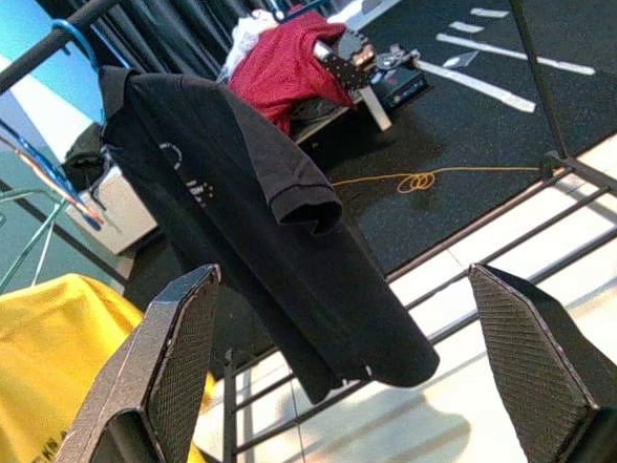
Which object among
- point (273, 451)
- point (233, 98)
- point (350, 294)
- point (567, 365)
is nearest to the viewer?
point (567, 365)

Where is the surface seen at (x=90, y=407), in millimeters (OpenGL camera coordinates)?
(-36, -29, -71)

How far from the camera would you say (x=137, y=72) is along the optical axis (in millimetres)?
473

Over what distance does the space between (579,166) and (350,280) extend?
2.281 feet

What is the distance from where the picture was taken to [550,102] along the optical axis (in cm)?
92.8

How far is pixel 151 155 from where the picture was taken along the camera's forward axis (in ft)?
1.67

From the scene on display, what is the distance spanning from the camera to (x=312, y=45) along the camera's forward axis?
1527mm

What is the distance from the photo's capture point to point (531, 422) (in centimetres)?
8.8

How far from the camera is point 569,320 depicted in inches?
3.40

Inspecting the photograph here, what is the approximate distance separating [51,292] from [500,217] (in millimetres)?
1065

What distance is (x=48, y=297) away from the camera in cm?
48.4

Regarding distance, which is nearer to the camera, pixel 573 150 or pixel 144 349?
pixel 144 349

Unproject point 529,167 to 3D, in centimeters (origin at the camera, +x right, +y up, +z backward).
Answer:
(63.4, 18.4, -122.7)

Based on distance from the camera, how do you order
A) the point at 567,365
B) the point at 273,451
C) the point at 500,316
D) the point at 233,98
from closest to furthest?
the point at 567,365 → the point at 500,316 → the point at 233,98 → the point at 273,451

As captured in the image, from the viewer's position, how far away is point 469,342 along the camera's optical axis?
38.11 inches

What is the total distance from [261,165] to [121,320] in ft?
0.89

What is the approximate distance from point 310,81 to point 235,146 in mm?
1159

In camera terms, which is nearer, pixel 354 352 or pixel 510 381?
pixel 510 381

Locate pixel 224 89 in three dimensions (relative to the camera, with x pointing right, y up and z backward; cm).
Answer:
(-8.5, 14.1, -42.5)

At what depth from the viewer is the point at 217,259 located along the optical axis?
0.61 metres

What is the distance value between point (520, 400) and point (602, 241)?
963 mm

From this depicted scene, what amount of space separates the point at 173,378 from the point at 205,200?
471 millimetres

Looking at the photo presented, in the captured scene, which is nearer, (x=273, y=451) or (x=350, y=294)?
(x=350, y=294)
